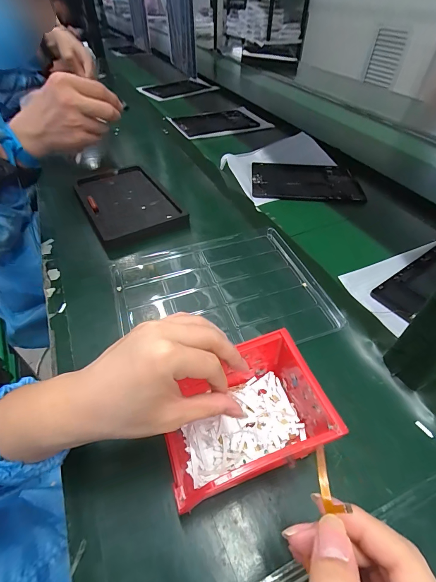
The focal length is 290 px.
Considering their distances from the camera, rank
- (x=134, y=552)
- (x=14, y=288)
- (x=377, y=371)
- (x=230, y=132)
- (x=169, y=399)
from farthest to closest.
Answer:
(x=230, y=132) → (x=14, y=288) → (x=377, y=371) → (x=134, y=552) → (x=169, y=399)

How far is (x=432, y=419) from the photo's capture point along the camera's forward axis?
0.30m

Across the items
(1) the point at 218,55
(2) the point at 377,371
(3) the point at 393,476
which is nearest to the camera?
(3) the point at 393,476

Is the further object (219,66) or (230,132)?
(219,66)

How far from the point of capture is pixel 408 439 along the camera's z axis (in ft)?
0.95

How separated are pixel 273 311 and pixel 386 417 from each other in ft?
0.57

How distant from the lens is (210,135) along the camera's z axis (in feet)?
2.90

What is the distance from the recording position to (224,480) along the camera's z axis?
0.680 ft

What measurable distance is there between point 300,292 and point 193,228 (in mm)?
234

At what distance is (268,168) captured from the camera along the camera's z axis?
0.72m

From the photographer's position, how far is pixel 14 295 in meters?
0.70

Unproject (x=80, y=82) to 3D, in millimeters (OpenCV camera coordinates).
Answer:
(-182, -277, 396)

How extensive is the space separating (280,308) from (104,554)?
1.001 ft

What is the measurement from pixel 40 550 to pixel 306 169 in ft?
2.70

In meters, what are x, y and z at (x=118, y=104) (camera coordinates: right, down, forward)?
(-0.151, -0.284, 0.454)

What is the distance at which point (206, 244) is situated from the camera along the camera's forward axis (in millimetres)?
493

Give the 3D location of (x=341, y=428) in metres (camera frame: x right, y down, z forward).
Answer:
(0.095, 0.106, 0.225)

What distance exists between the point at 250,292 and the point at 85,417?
0.28m

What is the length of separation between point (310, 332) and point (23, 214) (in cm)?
49.3

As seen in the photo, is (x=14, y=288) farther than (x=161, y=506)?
Yes

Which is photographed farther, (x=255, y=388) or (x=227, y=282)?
(x=227, y=282)

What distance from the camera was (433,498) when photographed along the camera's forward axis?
25.2cm

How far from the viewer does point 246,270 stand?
0.45 m
